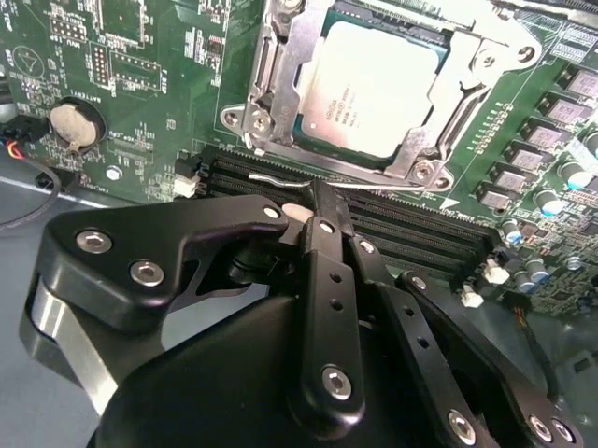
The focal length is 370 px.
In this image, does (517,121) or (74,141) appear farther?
(74,141)

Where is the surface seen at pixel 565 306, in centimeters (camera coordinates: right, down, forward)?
(15.2, 4.8, 20.7)

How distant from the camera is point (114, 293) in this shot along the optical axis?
6.4 centimetres

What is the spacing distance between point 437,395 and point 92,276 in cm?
6.7

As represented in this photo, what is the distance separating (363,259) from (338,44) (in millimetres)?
73

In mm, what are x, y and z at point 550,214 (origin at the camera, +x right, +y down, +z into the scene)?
(109, -3, 157)

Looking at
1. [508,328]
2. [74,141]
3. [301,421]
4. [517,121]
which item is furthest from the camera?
[508,328]

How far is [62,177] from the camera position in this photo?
0.185 m

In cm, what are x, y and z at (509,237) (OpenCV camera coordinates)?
(9.8, 0.7, 16.9)

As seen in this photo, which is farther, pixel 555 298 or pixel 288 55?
pixel 555 298

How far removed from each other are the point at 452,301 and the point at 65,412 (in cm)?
13.2

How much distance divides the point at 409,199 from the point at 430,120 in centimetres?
4.3

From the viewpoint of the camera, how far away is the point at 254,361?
0.223ft

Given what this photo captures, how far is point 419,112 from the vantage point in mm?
138

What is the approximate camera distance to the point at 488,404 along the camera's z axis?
0.288 feet

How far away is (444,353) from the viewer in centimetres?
10.2

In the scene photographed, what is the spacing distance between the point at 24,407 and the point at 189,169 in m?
0.099

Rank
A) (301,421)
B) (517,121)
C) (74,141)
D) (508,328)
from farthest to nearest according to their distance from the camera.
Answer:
1. (508,328)
2. (74,141)
3. (517,121)
4. (301,421)

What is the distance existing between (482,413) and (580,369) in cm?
12.4

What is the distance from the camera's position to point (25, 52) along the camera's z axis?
14.8 cm

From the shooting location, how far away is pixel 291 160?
16.4 cm

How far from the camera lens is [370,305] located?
0.334ft

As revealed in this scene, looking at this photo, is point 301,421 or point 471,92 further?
point 471,92
